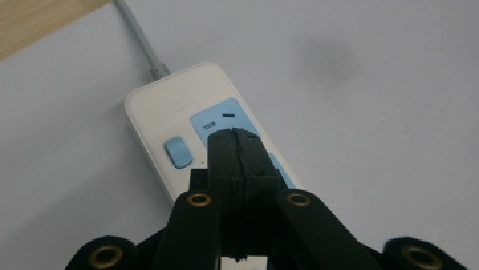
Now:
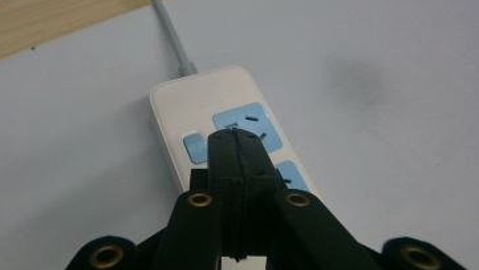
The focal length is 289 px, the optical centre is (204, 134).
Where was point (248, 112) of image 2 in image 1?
[224, 109]
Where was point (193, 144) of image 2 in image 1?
[174, 147]
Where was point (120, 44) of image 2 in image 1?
[85, 49]
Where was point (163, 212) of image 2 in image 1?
[152, 214]
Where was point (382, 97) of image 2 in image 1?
[351, 73]
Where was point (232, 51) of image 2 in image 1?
[202, 43]
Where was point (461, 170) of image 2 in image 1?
[425, 135]
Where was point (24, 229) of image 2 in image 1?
[18, 253]
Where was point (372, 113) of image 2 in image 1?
[342, 90]
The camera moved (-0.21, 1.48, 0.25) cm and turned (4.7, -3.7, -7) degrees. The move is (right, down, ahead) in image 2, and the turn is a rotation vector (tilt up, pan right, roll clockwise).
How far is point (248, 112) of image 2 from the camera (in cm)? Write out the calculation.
In image 1: (224, 109)
Lens distortion: small
Without the rotation = (224, 109) rotated by (-4.7, 3.7, 7) degrees = (244, 136)
Disparity in y = 136 - 112 = 24 px
Pixels from centre = 136 - 134 = 2 px
Depth = (focal length · move down - pixels from centre · move ahead) / disparity = (289 · 1.48 - 2 · 0.25) / 24 = (427.72 - 0.5) / 24 = 427.22 / 24 = 17.8 cm
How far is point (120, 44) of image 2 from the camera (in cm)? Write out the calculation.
In image 1: (85, 49)
Lens distortion: small
Without the rotation = (85, 49) rotated by (-4.7, 3.7, 7) degrees = (118, 64)
Disparity in y = 64 - 44 = 20 px
Pixels from centre = 64 - 134 = -70 px
Depth = (focal length · move down - pixels from centre · move ahead) / disparity = (289 · 1.48 - (-70) · 0.25) / 20 = (427.72 - (-17.5)) / 20 = 445.22 / 20 = 22.3 cm
